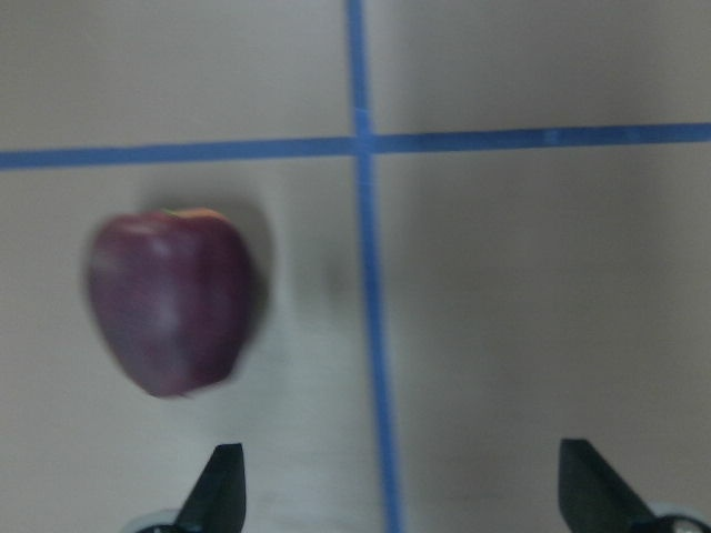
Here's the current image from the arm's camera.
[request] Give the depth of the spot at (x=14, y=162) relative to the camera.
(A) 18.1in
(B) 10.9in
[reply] B
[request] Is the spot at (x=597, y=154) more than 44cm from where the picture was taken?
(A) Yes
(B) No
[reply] B
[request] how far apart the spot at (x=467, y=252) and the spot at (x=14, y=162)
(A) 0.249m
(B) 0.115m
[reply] A
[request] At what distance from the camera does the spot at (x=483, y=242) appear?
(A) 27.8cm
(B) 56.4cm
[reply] A
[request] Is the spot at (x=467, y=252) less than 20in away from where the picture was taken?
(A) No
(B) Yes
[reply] B
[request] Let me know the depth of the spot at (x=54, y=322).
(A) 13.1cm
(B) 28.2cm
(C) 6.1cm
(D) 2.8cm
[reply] B
